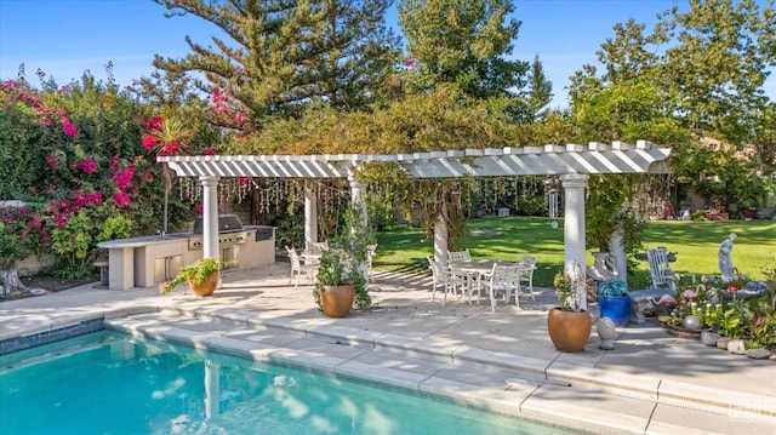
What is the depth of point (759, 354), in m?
5.72
